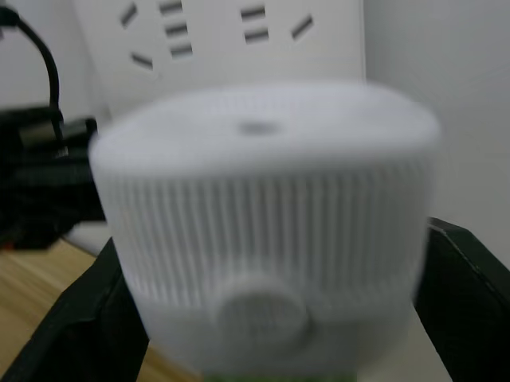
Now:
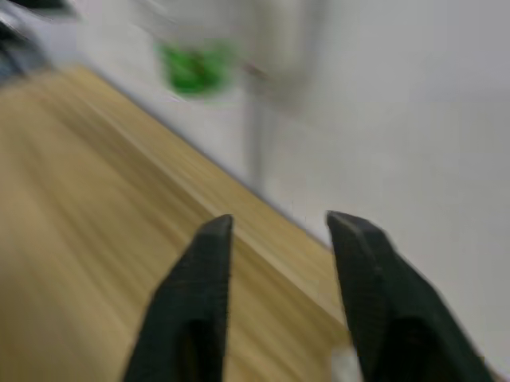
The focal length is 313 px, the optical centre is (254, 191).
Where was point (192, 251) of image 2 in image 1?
on the gripper
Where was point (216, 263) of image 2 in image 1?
on the gripper
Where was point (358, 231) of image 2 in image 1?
on the gripper
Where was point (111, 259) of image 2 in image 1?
out of view
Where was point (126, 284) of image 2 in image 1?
out of view
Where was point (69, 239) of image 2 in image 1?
out of view
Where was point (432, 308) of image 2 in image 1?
on the gripper
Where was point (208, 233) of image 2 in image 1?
on the gripper
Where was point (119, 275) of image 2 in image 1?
out of view
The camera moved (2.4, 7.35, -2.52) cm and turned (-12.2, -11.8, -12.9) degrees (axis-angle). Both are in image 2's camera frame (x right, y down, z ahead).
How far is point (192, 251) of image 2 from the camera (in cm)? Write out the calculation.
Same point in image 1: it moves with the camera, so can't triangulate
Depth ≈ 7.6 cm
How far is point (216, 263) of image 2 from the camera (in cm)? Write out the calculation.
Same point in image 1: it moves with the camera, so can't triangulate
Depth ≈ 7.2 cm
